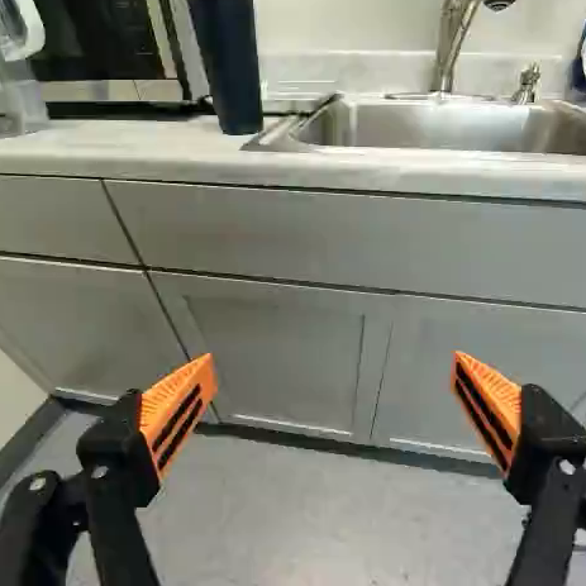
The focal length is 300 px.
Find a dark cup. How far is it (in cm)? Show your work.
Position in the image: (225, 60)
Edge pixels: (203, 65), (257, 59)
Apparent size = sqrt((257 - 203)**2 + (65 - 59)**2) = 54 px
Actual size ~ 7.8 cm
Distance from the camera = focal length * actual size / apparent size = 300 * 7.8 / 54 = 43.3 cm
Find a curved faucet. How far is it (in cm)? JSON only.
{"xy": [452, 42], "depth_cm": 62.6}
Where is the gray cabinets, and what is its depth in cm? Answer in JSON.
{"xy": [276, 358], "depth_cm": 58.0}
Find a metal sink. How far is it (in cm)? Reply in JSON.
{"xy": [458, 128], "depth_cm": 71.2}
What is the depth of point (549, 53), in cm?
70.7
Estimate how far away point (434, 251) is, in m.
0.410
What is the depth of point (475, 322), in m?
0.463
